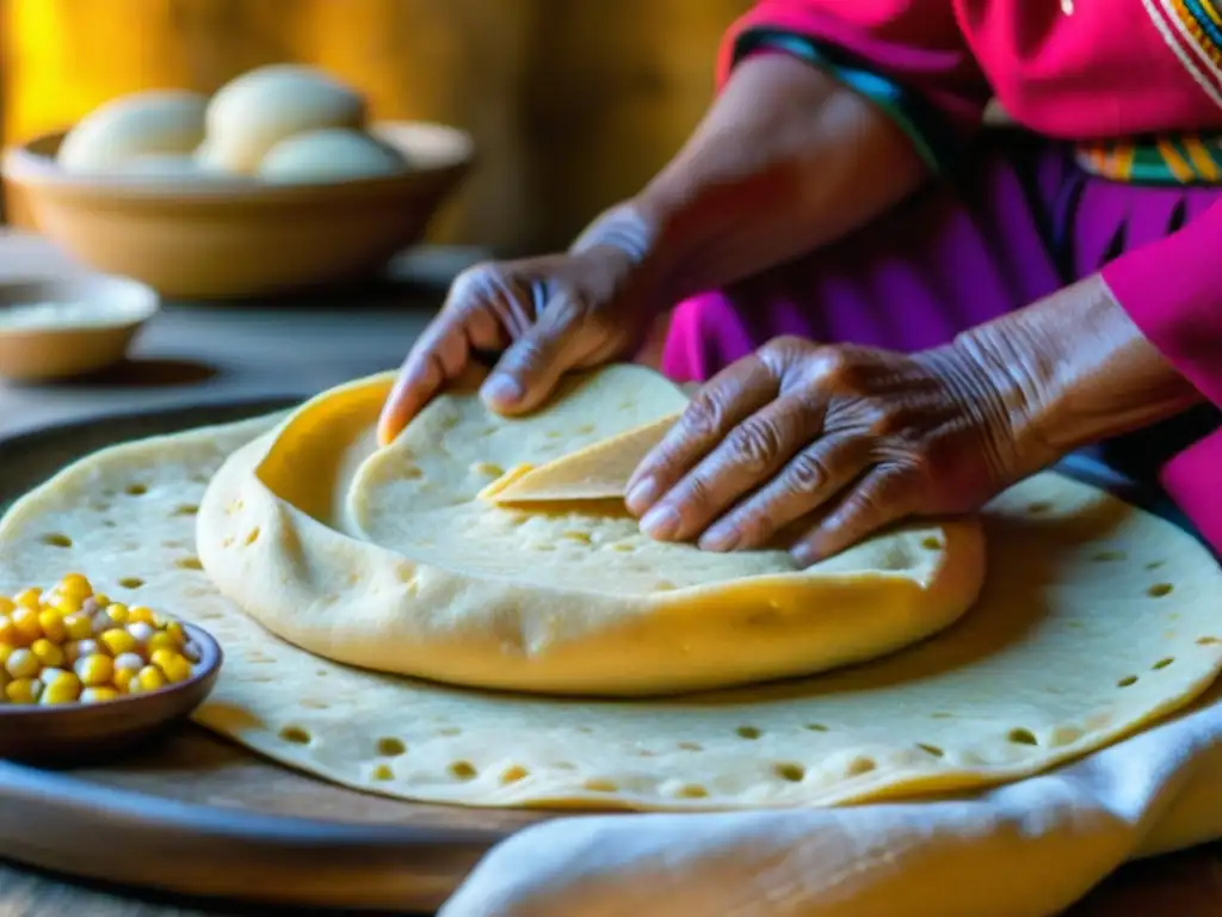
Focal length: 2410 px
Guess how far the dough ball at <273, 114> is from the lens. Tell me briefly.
Close to 1.57 m.

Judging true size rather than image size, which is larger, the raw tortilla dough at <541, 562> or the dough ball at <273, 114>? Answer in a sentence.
The raw tortilla dough wins.

